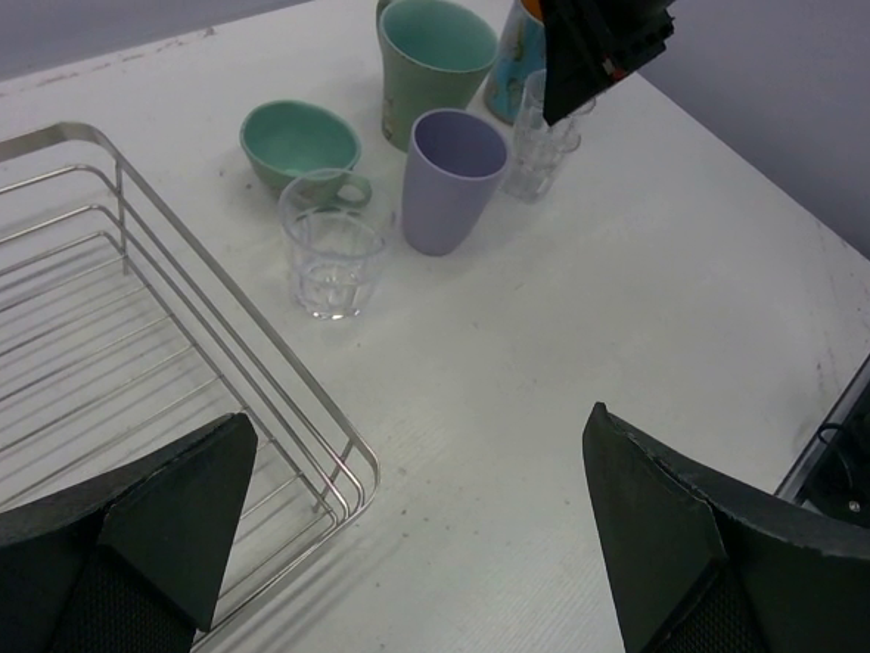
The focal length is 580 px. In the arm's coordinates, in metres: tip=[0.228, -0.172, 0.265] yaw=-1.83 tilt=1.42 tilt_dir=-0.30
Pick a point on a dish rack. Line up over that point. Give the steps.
Dish rack: at (112, 339)
Where the gripper would land: (340, 615)
Gap right in the image: about -0.177 m
Gap up in the image: about 0.175 m
Image right, in the arm's axes = (cos(yaw), sin(yaw)) = (cos(-1.83), sin(-1.83)) = (-0.256, -0.967)
Image up, in the arm's axes = (-sin(yaw), cos(yaw)) = (0.967, -0.256)
Move = gap right * image right + gap up * image up = -0.177 * (-0.256, -0.967) + 0.175 * (0.967, -0.256) = (0.215, 0.126) m
Target = tip + move = (0.228, -0.172) + (0.215, 0.126) = (0.443, -0.046) m
Distance to move = sqrt(0.215^2 + 0.126^2) = 0.249 m
Already lined up (within 0.02 m)? 0.249 >= 0.02, so no
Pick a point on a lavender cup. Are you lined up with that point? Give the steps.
Lavender cup: at (459, 155)
Where the gripper would land: (340, 615)
Gap right in the image: about 0.062 m
Gap up in the image: about 0.341 m
Image right, in the arm's axes = (cos(yaw), sin(yaw)) = (cos(-1.83), sin(-1.83)) = (-0.256, -0.967)
Image up, in the arm's axes = (-sin(yaw), cos(yaw)) = (0.967, -0.256)
Move = gap right * image right + gap up * image up = 0.062 * (-0.256, -0.967) + 0.341 * (0.967, -0.256) = (0.314, -0.147) m
Target = tip + move = (0.228, -0.172) + (0.314, -0.147) = (0.542, -0.319) m
Distance to move = sqrt(0.314^2 + (-0.147)^2) = 0.347 m
Lined up (within 0.02 m)? 0.347 >= 0.02, so no
